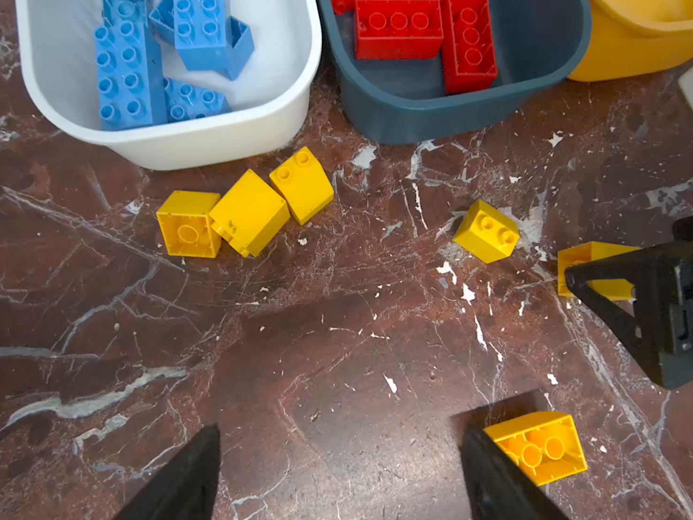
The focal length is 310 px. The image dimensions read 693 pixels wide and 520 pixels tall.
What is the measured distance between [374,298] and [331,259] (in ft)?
0.134

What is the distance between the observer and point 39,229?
8.47 inches

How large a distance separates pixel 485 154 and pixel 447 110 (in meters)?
0.082

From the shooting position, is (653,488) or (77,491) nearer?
(77,491)

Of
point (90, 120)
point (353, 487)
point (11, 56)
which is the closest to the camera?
point (90, 120)

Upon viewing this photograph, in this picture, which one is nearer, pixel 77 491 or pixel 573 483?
pixel 77 491

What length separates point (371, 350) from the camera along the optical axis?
0.222m

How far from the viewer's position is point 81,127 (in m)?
0.162

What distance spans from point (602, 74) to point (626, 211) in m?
0.102

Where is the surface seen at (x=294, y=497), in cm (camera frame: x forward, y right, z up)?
(20.3, -3.5, -14.6)

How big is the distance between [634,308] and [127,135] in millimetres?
276

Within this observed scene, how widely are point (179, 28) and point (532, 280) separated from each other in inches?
11.34

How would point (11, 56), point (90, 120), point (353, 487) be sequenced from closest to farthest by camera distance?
point (90, 120) < point (353, 487) < point (11, 56)

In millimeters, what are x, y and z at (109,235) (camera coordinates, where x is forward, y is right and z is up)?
(219, -168, 16)

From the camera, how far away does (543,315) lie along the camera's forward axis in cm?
23.7

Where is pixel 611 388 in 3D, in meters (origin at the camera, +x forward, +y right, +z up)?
(0.232, 0.193, -0.088)

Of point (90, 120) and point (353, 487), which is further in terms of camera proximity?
point (353, 487)

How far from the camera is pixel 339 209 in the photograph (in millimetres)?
236

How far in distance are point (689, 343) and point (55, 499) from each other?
0.360 m

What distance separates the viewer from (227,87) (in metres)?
0.239

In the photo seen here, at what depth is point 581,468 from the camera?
0.199m

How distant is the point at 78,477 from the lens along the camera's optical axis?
0.194 meters

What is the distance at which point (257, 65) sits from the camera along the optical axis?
24.4cm
